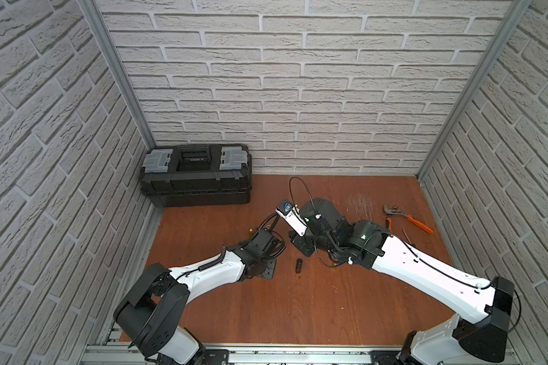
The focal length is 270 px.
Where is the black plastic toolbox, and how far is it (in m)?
(166, 175), 0.979 m
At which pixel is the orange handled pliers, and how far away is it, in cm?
(388, 212), 108.9 cm
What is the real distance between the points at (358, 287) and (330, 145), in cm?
59.1
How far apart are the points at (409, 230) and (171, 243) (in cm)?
90.9
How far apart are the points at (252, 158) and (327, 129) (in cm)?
34.7
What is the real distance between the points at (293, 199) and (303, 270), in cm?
40.7
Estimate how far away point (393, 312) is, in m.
0.855
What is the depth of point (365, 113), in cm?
103.6
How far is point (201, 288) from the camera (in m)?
0.514
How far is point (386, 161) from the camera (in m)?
1.220
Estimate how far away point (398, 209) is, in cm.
110.5
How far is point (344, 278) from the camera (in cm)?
92.4
